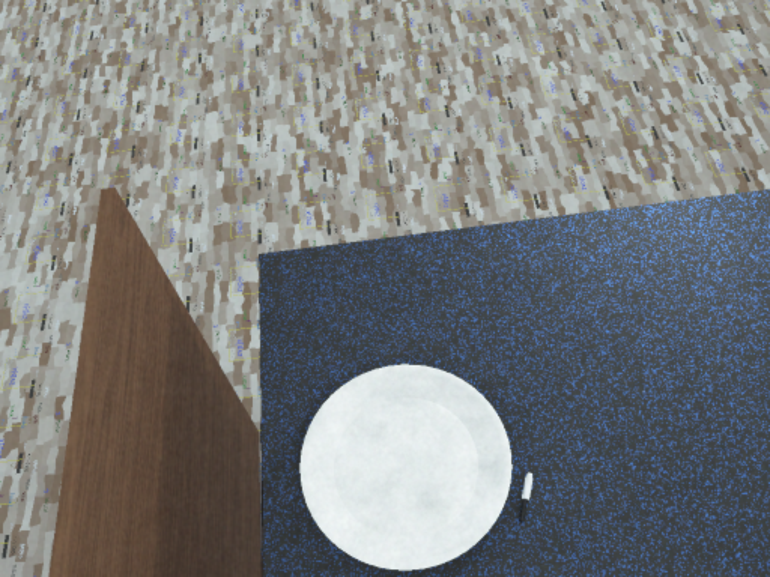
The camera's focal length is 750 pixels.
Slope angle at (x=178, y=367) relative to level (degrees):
90 degrees
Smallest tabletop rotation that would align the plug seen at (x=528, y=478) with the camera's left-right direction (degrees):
74 degrees
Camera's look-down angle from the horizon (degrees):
57 degrees
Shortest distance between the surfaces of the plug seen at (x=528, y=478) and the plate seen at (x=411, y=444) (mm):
24 mm
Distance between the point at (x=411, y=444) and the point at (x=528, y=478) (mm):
161 mm
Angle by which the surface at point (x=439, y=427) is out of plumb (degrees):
90 degrees
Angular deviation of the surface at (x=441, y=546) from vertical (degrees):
65 degrees
